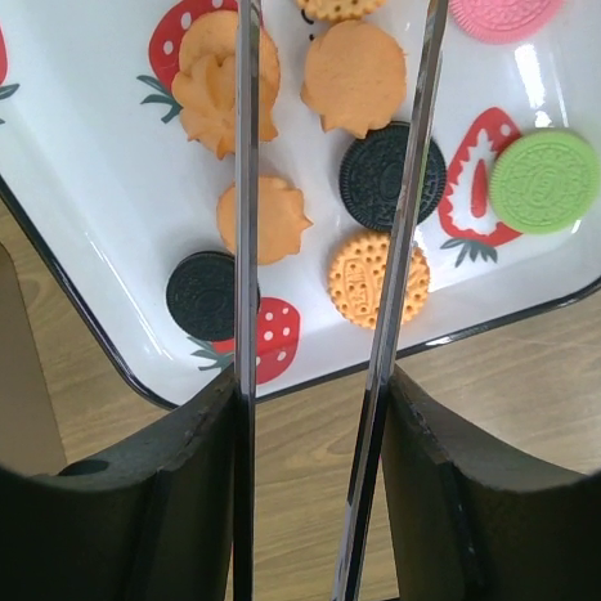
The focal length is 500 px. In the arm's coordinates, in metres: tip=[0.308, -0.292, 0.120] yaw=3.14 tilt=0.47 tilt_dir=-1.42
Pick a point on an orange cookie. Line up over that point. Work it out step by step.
Orange cookie: pixel (355, 63)
Going straight down, the gripper lands at: (330, 269)
Gap right in the picture ~ 0.011 m
Gap up in the picture ~ 0.087 m
Picture right, in the arm's axes = (cos(yaw), sin(yaw)) = (cos(3.14), sin(3.14)) = (-1.000, 0.002)
Picture up, in the arm's axes = (-sin(yaw), cos(yaw)) = (-0.002, -1.000)
Move = gap right * picture right + gap up * picture up = 0.011 * (-1.000, 0.002) + 0.087 * (-0.002, -1.000) = (-0.011, -0.087) m
New position = tip + move = (0.308, -0.292) + (-0.011, -0.087) = (0.297, -0.379) m
Distance to move = sqrt((-0.011)**2 + (-0.087)**2) = 0.088 m
Lined up before moving (within 0.02 m)? 0.088 >= 0.02, so no
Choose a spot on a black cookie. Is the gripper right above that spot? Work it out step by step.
Black cookie: pixel (201, 301)
Going straight down, the gripper lands at: (330, 269)
Gap right in the picture ~ -0.063 m
Gap up in the picture ~ -0.017 m
Picture right, in the arm's axes = (cos(yaw), sin(yaw)) = (cos(3.14), sin(3.14)) = (-1.000, 0.002)
Picture up, in the arm's axes = (-sin(yaw), cos(yaw)) = (-0.002, -1.000)
Move = gap right * picture right + gap up * picture up = -0.063 * (-1.000, 0.002) + (-0.017) * (-0.002, -1.000) = (0.063, 0.017) m
New position = tip + move = (0.308, -0.292) + (0.063, 0.017) = (0.371, -0.275) m
Distance to move = sqrt(0.063**2 + 0.017**2) = 0.065 m
Lined up (within 0.02 m)? 0.065 >= 0.02, so no
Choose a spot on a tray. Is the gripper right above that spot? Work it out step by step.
Tray: pixel (98, 173)
Going straight down, the gripper lands at: (330, 269)
Gap right in the picture ~ -0.110 m
Gap up in the picture ~ 0.044 m
Picture right, in the arm's axes = (cos(yaw), sin(yaw)) = (cos(3.14), sin(3.14)) = (-1.000, 0.002)
Picture up, in the arm's axes = (-sin(yaw), cos(yaw)) = (-0.002, -1.000)
Move = gap right * picture right + gap up * picture up = -0.110 * (-1.000, 0.002) + 0.044 * (-0.002, -1.000) = (0.110, -0.044) m
New position = tip + move = (0.308, -0.292) + (0.110, -0.044) = (0.418, -0.336) m
Distance to move = sqrt(0.110**2 + (-0.044)**2) = 0.118 m
Lined up (within 0.02 m)? 0.118 >= 0.02, so no
